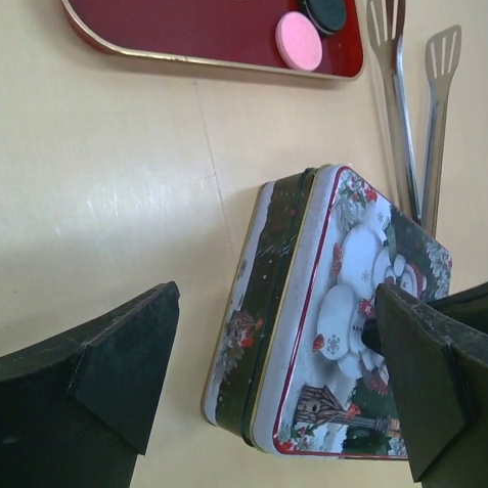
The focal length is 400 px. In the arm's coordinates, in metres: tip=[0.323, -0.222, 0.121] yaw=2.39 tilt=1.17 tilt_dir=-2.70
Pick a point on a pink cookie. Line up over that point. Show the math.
Pink cookie: pixel (297, 37)
Where the gripper would land: (160, 296)
Offset right in the picture ≈ 0.092 m
Offset up in the picture ≈ 0.196 m
Picture right, in the arm's axes = (cos(yaw), sin(yaw)) = (cos(2.39), sin(2.39)) = (-0.731, 0.683)
Picture up, in the arm's axes = (-sin(yaw), cos(yaw)) = (-0.683, -0.731)
Move = offset right · picture right + offset up · picture up = 0.092 · (-0.731, 0.683) + 0.196 · (-0.683, -0.731) = (-0.201, -0.080) m
Goal = tip + move = (0.323, -0.222) + (-0.201, -0.080) = (0.122, -0.302) m
Length of the move = √((-0.201)² + (-0.080)²) = 0.216 m
Lined up to begin with (within 0.02 m)? 0.216 ≥ 0.02, so no
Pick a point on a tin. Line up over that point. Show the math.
Tin: pixel (297, 386)
Where the gripper would land: (160, 296)
Offset right in the picture ≈ 0.049 m
Offset up in the picture ≈ -0.048 m
Picture right, in the arm's axes = (cos(yaw), sin(yaw)) = (cos(2.39), sin(2.39)) = (-0.731, 0.683)
Picture up, in the arm's axes = (-sin(yaw), cos(yaw)) = (-0.683, -0.731)
Move = offset right · picture right + offset up · picture up = 0.049 · (-0.731, 0.683) + (-0.048) · (-0.683, -0.731) = (-0.003, 0.069) m
Goal = tip + move = (0.323, -0.222) + (-0.003, 0.069) = (0.320, -0.153) m
Length of the move = √((-0.003)² + 0.069²) = 0.069 m
Lined up to begin with (within 0.02 m)? 0.069 ≥ 0.02, so no
